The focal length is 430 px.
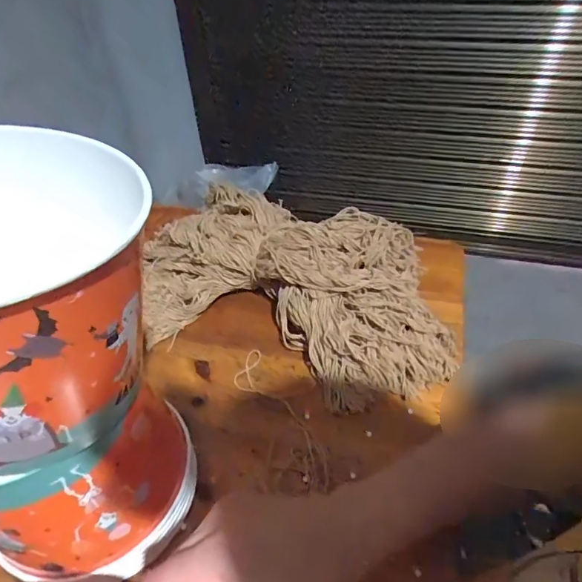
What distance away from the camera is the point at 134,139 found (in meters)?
1.42

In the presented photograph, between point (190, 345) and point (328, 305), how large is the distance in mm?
173

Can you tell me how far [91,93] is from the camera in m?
1.31

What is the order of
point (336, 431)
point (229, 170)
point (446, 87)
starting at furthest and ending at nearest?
point (229, 170) → point (336, 431) → point (446, 87)

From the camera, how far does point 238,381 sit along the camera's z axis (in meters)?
0.48

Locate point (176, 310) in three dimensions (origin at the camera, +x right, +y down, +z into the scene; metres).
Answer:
(-0.141, 0.024, 0.539)

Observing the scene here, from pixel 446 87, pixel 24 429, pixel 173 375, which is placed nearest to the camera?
pixel 24 429

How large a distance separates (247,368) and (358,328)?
0.13 metres

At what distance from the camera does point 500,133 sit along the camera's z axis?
0.38 m

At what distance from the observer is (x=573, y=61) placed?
10.45 inches

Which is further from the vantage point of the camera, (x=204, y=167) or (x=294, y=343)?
(x=204, y=167)

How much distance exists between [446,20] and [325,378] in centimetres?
33.1

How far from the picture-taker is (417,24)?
0.799ft

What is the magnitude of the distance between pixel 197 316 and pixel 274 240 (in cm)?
13.3

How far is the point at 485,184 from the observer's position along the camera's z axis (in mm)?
478

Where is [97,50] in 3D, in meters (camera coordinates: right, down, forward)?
(-0.523, -0.651, 1.179)

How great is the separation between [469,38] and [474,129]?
14.5 centimetres

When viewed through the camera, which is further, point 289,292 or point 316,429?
point 289,292

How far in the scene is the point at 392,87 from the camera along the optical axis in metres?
0.34

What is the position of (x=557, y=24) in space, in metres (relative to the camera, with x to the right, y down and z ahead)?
(0.138, -0.138, 0.225)

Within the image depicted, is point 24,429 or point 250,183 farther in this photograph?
point 250,183

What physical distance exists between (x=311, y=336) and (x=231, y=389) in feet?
0.34

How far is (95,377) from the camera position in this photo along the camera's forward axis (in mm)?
225
